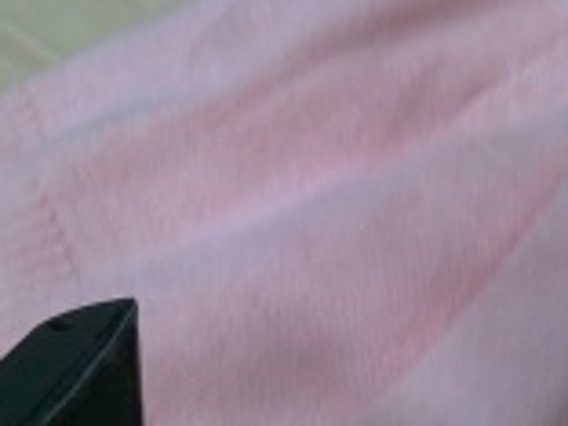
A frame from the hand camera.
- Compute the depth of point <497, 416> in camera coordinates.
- Roughly 13.5 cm from the viewpoint.
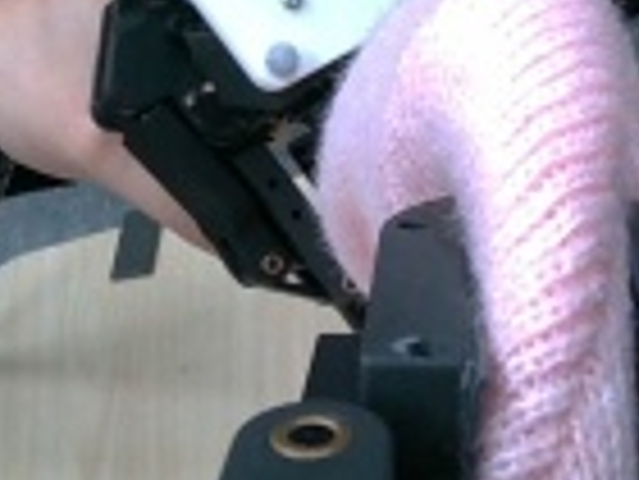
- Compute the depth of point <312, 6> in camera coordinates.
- Roughly 20.3 cm from the viewpoint.
